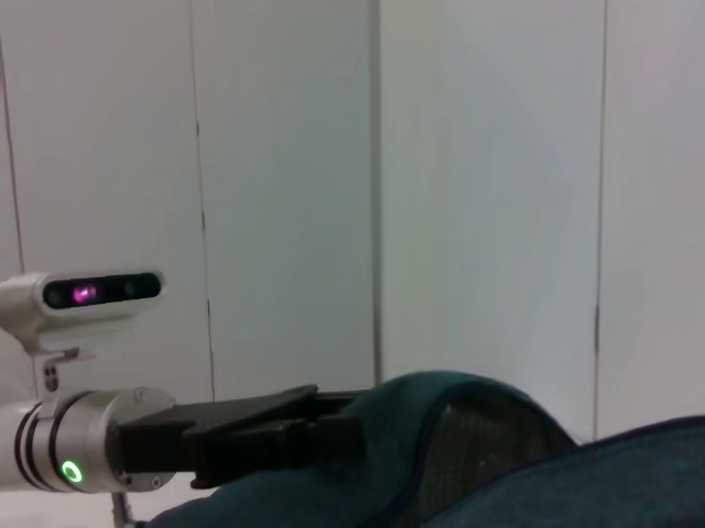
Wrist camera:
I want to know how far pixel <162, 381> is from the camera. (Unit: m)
That's 1.38 meters.

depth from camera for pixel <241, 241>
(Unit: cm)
Pixel <241, 241> sits about 135 centimeters away.

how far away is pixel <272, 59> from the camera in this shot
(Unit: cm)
Somewhere near 130 centimeters.

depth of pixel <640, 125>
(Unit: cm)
About 56 centimeters from the camera.

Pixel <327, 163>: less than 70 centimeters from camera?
no

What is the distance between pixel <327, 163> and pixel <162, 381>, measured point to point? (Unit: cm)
Approximately 56 centimeters.

